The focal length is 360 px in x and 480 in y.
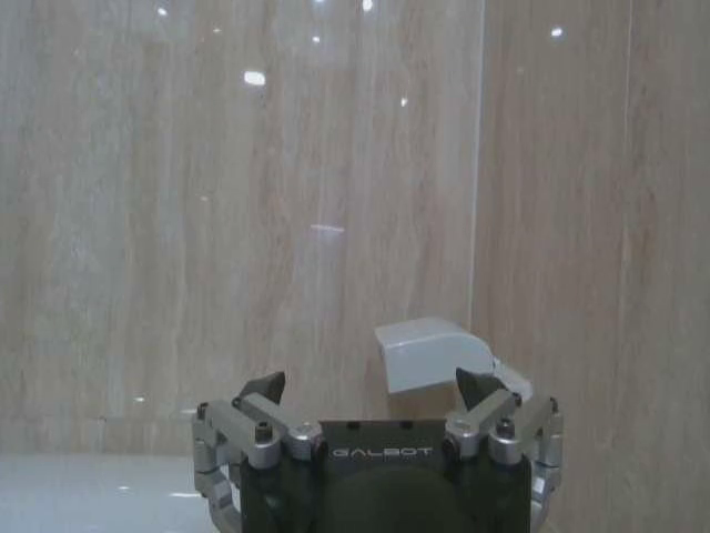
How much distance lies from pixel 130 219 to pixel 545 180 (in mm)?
449

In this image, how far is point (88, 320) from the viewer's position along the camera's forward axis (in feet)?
1.34

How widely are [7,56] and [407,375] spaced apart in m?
0.52

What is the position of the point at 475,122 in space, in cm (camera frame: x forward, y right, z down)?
(44.3, 14.7, -14.1)

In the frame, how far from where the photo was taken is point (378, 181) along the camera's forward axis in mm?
426

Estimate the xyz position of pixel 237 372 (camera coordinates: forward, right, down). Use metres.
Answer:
(0.408, -0.137, 0.084)

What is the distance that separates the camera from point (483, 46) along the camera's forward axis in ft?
1.49

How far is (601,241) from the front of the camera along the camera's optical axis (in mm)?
272

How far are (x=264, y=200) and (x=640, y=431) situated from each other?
37.4 cm

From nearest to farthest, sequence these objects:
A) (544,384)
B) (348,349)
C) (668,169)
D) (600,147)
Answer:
(668,169)
(600,147)
(544,384)
(348,349)

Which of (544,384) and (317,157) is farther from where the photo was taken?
(317,157)

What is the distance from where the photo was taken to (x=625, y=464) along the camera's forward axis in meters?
0.24

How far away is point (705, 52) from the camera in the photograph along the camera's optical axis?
0.20 metres

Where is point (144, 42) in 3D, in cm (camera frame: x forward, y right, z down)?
(42.4, -25.6, -20.9)

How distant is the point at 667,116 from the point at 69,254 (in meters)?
0.56

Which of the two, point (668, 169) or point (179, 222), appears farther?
point (179, 222)

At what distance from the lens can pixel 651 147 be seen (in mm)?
233

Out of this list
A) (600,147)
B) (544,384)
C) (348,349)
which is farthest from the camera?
(348,349)

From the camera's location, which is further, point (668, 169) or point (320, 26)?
point (320, 26)

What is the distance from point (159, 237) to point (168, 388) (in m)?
0.13

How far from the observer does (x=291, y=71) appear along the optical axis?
17.05 inches

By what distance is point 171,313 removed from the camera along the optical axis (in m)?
0.41

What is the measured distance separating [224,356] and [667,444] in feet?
1.29
